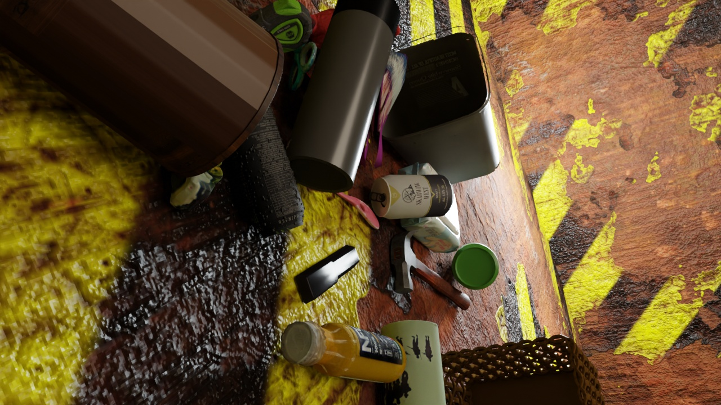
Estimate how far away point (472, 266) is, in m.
0.945
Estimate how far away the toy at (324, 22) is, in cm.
73.5
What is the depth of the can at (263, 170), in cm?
49.6
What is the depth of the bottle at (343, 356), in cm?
54.5
